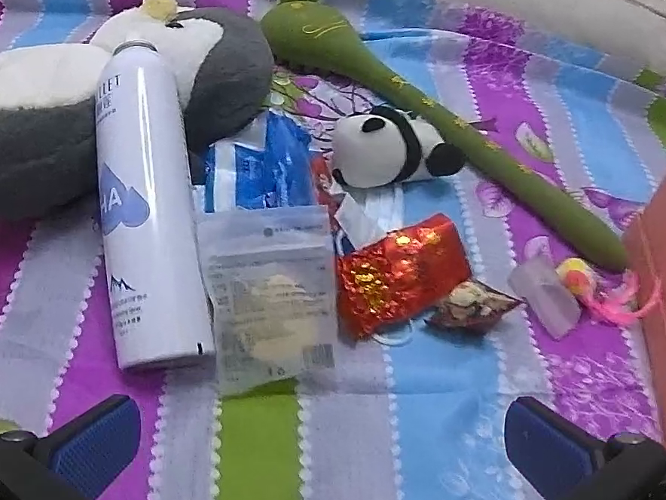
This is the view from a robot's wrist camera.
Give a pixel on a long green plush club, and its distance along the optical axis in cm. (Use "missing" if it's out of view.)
445,121, 49.9 centimeters
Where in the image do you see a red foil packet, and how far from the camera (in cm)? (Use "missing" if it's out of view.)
401,276, 37.0 centimeters
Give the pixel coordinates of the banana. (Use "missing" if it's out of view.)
missing
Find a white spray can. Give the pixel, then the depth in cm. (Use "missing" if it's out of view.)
148,213, 31.4 centimeters
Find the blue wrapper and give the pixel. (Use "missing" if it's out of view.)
268,164
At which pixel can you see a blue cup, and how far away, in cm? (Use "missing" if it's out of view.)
missing
